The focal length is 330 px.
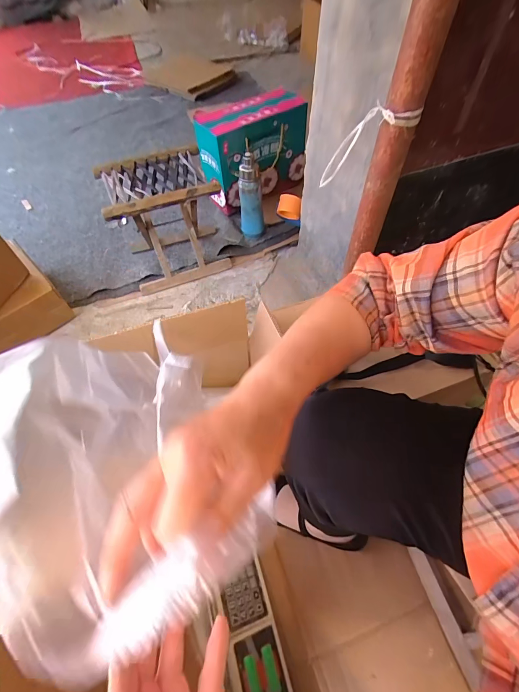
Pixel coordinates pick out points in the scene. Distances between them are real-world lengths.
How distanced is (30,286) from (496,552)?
0.982m

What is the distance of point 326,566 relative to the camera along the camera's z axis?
1.949ft

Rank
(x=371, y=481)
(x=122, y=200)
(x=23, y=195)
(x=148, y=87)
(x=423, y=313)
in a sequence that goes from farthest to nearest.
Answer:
(x=148, y=87) → (x=23, y=195) → (x=122, y=200) → (x=371, y=481) → (x=423, y=313)

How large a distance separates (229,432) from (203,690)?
0.190m

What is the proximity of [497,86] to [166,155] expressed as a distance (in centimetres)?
72.1

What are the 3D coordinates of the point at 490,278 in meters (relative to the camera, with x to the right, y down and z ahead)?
(0.157, -0.046, 0.227)

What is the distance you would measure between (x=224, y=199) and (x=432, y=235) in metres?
0.700

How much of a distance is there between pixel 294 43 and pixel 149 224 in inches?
78.29

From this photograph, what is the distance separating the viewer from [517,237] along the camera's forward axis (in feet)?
0.684

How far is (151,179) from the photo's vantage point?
2.776 feet

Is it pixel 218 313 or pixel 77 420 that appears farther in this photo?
pixel 218 313

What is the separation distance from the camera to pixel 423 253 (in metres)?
0.288

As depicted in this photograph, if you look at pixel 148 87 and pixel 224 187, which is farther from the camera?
pixel 148 87

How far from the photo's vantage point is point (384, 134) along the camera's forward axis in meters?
0.453

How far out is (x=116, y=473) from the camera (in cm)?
27.8

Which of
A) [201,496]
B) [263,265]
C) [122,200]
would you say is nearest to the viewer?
[201,496]

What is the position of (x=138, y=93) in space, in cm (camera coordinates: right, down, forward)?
(-66.7, -139.7, 184.9)

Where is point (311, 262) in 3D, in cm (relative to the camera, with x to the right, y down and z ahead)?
(14.3, -22.8, 91.7)

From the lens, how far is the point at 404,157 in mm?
475

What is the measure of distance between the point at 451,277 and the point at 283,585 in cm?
56.7

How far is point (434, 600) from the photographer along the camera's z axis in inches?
22.02

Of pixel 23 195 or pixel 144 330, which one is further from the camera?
pixel 23 195

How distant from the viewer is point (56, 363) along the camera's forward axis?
304 millimetres
